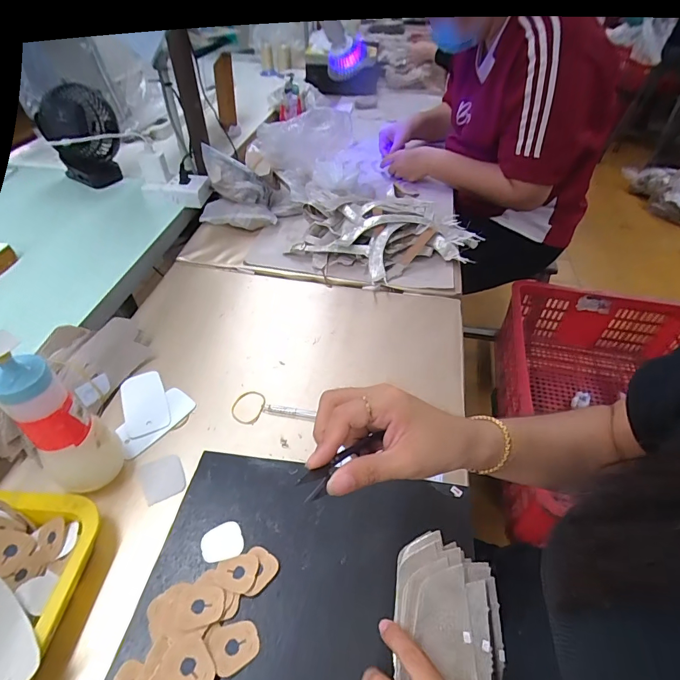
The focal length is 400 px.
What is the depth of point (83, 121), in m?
0.792
